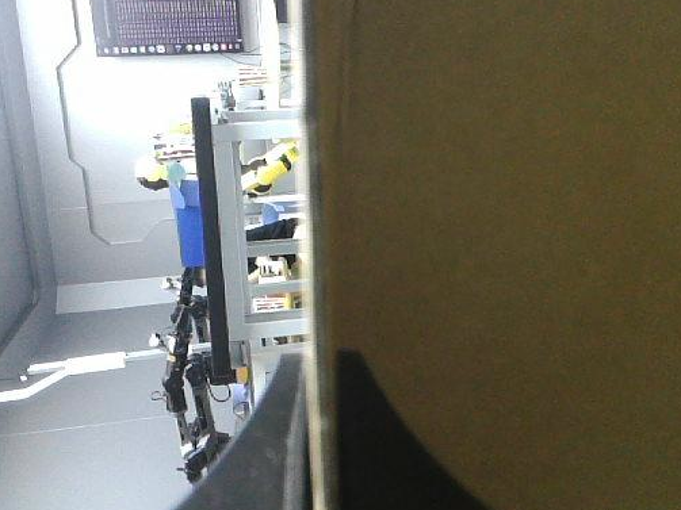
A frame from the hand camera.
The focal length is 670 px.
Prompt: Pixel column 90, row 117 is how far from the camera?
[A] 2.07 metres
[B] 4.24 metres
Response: [B] 4.24 metres

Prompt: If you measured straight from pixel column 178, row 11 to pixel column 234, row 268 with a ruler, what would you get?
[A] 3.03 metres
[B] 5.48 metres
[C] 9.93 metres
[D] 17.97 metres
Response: [A] 3.03 metres

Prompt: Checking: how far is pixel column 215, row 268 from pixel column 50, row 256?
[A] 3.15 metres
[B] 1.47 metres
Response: [A] 3.15 metres

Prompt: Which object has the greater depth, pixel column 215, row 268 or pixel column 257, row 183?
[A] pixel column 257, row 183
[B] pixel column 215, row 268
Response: [A] pixel column 257, row 183

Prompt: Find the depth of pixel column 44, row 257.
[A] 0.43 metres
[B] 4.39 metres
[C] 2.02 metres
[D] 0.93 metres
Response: [B] 4.39 metres

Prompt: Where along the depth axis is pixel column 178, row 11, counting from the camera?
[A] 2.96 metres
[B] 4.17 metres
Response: [B] 4.17 metres

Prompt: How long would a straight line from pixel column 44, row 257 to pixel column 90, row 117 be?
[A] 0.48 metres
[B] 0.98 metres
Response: [B] 0.98 metres

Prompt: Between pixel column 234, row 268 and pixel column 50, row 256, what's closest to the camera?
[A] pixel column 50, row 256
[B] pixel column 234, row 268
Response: [B] pixel column 234, row 268

